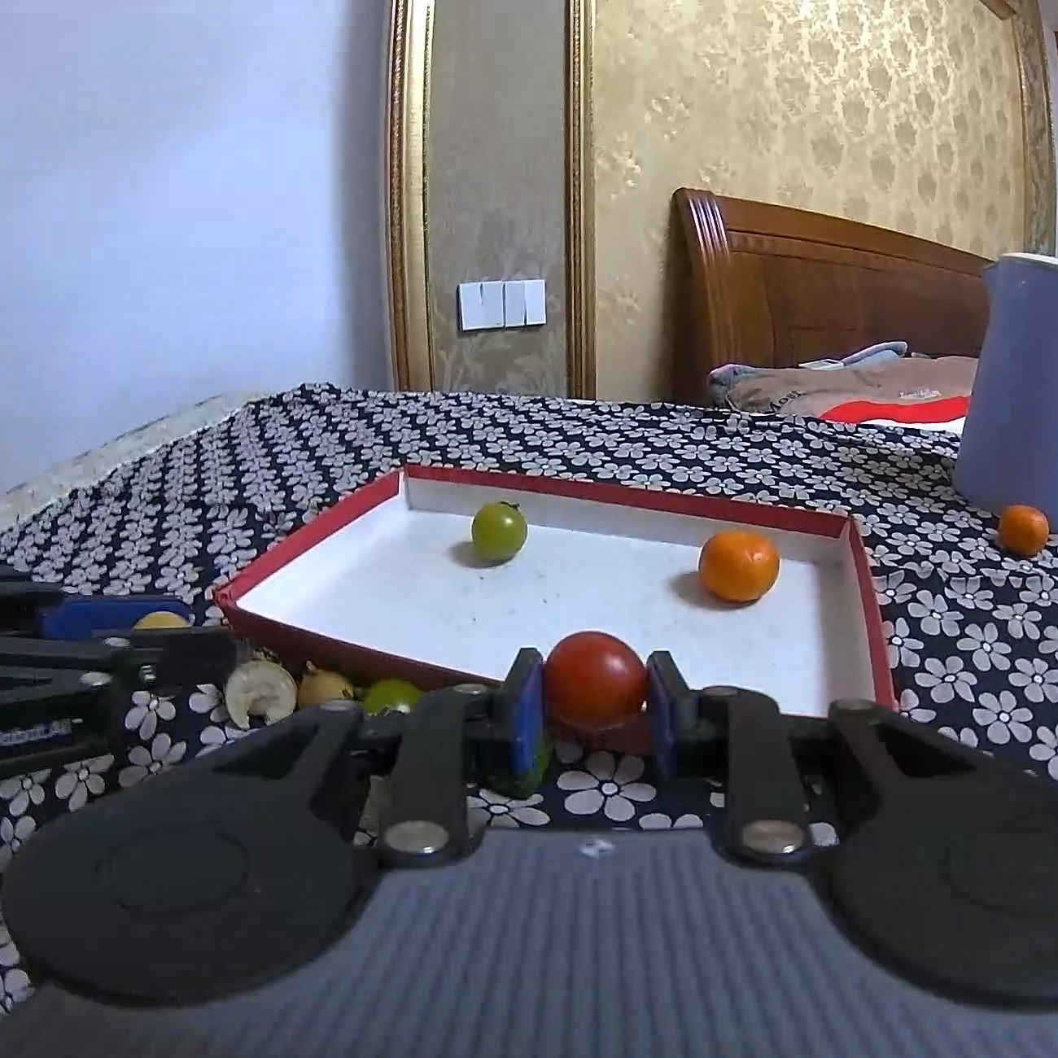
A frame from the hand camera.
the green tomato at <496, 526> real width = 3 cm
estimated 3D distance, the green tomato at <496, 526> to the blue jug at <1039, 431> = 45 cm
